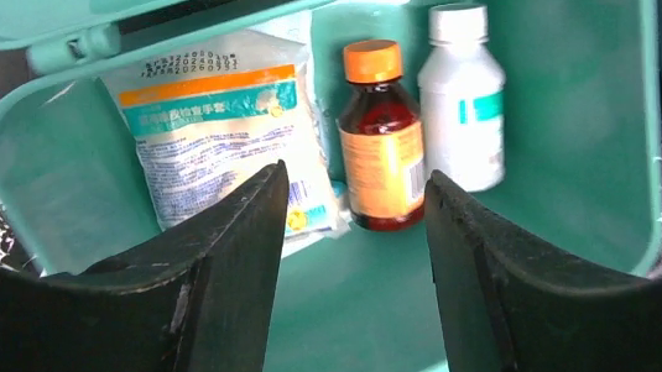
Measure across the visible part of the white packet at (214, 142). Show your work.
Physical size ≈ 8.3 cm
Endpoints: (138, 157), (314, 124)
Size in pixels = √((314 − 138)² + (157 − 124)²) = 179 px
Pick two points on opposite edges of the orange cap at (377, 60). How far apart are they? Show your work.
Physical size ≈ 2.9 cm
Endpoints: (344, 64), (400, 58)
Size in pixels = √((400 − 344)² + (64 − 58)²) = 56 px
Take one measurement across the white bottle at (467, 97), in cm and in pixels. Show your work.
Physical size ≈ 4.2 cm
Endpoints: (421, 97), (501, 97)
Size in pixels = 501 − 421 = 80 px
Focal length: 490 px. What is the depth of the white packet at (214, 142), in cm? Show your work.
Distance = focal length × physical size / size in pixels = 490 × 8.3 / 179 = 22.7 cm
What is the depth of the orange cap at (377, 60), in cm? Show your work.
Distance = focal length × physical size / size in pixels = 490 × 2.9 / 56 = 25.4 cm
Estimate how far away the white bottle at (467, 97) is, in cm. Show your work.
Distance = focal length × physical size / size in pixels = 490 × 4.2 / 80 = 25.7 cm
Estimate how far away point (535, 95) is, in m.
0.252
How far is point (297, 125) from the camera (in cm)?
23.2
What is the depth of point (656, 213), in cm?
20.0
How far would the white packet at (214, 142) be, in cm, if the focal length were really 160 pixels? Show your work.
Distance = focal length × physical size / size in pixels = 160 × 8.3 / 179 = 7.4 cm
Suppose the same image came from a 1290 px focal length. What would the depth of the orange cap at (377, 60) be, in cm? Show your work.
Distance = focal length × physical size / size in pixels = 1290 × 2.9 / 56 = 66.8 cm
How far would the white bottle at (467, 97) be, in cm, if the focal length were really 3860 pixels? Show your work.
Distance = focal length × physical size / size in pixels = 3860 × 4.2 / 80 = 202.7 cm
